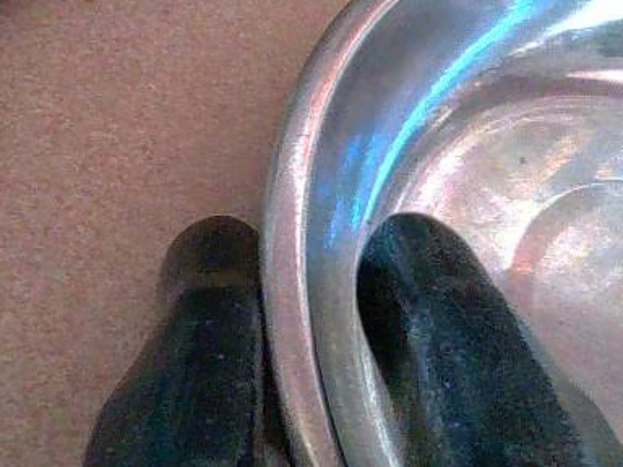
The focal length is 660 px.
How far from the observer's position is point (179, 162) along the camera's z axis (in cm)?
12.1

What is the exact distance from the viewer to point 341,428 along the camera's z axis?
0.260 feet

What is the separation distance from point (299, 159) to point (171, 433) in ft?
0.153

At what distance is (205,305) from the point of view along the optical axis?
0.077 m

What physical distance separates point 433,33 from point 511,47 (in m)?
0.025

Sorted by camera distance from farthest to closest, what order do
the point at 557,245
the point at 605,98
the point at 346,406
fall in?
the point at 605,98, the point at 557,245, the point at 346,406

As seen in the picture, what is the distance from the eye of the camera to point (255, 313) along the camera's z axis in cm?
7.8

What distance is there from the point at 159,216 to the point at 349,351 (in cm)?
4.4

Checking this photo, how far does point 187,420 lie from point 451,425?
25mm

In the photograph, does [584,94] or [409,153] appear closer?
[409,153]

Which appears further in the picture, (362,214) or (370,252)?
(362,214)

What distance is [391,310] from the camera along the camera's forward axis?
3.29 inches

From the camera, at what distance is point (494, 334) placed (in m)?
0.072

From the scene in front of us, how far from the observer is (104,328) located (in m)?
0.102

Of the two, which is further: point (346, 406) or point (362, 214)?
point (362, 214)

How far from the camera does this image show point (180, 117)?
0.414ft

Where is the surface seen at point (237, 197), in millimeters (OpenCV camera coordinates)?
(-14, -7, 119)

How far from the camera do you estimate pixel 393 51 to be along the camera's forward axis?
12.1 cm

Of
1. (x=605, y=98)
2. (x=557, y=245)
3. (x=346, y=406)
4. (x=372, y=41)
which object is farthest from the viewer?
(x=605, y=98)

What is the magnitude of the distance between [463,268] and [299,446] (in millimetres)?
30

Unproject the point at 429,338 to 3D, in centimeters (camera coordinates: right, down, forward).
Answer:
(1.3, 1.2, 7.4)

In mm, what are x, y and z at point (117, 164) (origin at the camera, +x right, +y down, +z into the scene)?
(-35, -12, 117)
